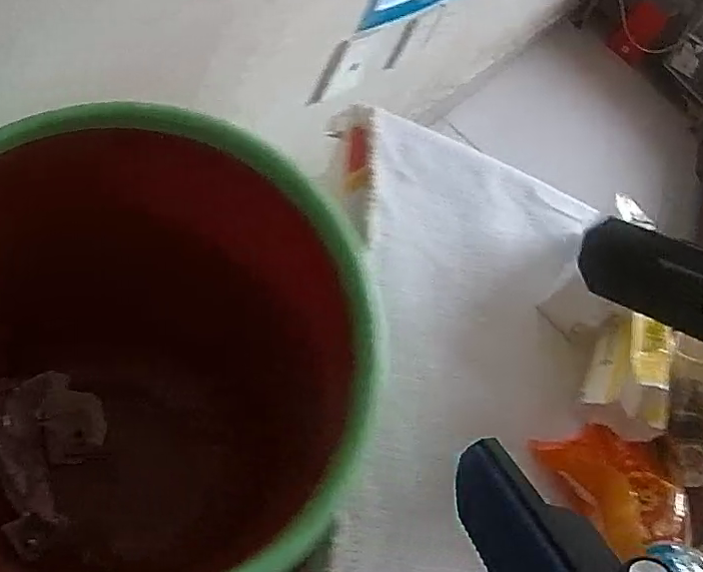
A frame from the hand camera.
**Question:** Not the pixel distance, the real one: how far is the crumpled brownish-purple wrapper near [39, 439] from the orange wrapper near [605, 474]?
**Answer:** Approximately 35 cm.

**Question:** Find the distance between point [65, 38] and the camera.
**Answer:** I'd estimate 28 cm.

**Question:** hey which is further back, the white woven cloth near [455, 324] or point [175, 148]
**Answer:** My answer is the white woven cloth near [455, 324].

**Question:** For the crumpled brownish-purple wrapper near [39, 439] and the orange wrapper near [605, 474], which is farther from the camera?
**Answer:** The farther one is the crumpled brownish-purple wrapper.

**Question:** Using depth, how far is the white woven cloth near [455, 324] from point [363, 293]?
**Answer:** Looks like 10 cm.

